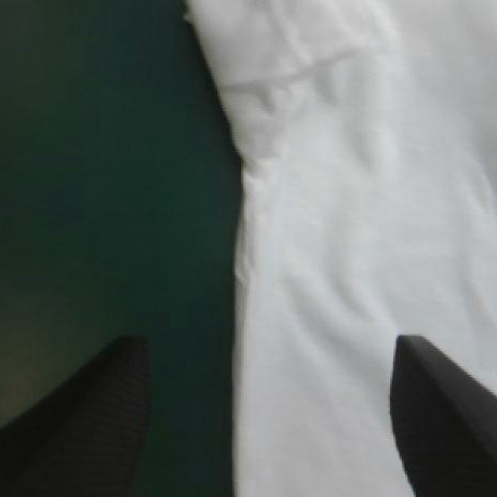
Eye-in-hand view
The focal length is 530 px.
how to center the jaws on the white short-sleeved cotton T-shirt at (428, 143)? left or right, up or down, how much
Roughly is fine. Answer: right 0.07 meters; up 0.03 meters
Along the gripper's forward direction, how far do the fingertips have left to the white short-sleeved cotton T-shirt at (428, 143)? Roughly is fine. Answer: about 0.12 meters
